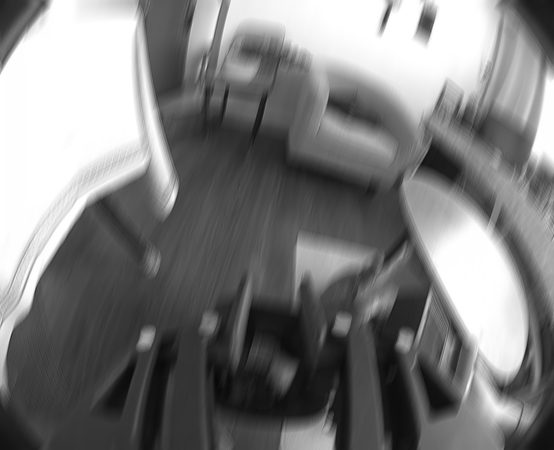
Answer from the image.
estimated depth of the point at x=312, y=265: 81.1 cm.
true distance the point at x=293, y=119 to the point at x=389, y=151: 57.7 cm.
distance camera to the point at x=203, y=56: 205.3 cm.
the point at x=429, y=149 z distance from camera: 122.6 cm.
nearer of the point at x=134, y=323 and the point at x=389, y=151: The point at x=134, y=323.
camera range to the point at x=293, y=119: 111.5 cm.
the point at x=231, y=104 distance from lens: 144.9 cm.
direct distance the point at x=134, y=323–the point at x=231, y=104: 159.6 cm.
